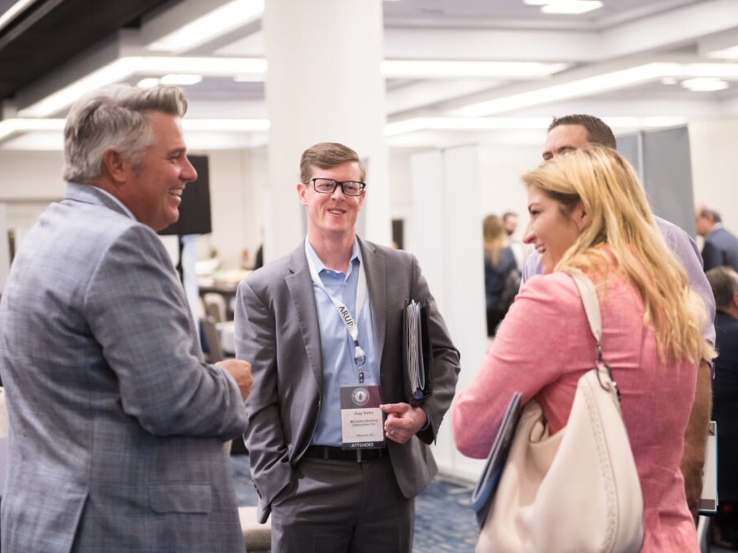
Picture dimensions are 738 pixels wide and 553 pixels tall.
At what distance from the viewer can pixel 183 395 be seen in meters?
1.70

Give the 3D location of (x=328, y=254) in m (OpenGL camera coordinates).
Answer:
(-0.11, 0.06, -2.70)

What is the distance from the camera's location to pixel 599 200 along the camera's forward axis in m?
1.76

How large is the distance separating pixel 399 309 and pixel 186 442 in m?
1.01

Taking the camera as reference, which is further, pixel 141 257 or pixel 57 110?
pixel 57 110

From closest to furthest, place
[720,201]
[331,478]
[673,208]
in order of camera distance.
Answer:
[331,478], [673,208], [720,201]

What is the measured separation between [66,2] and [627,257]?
663 centimetres

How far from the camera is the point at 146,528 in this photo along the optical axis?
1.73 m

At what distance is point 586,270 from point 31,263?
99cm

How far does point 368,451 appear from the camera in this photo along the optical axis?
2561mm

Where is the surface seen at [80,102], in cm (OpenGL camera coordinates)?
(-53, 32, -181)

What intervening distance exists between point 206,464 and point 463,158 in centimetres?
477

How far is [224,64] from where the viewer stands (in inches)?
370

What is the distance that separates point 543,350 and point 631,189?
38 cm

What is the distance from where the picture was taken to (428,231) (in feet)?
21.7

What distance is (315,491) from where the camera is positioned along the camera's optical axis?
8.25ft

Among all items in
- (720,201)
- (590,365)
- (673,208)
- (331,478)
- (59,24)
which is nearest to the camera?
(590,365)

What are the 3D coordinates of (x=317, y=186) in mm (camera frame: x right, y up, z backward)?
(-142, 246, -2661)

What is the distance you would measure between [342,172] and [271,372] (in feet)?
1.89

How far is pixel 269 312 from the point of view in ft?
8.68

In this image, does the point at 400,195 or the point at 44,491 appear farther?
the point at 400,195

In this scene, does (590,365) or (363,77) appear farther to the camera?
(363,77)

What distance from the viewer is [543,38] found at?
9.43m
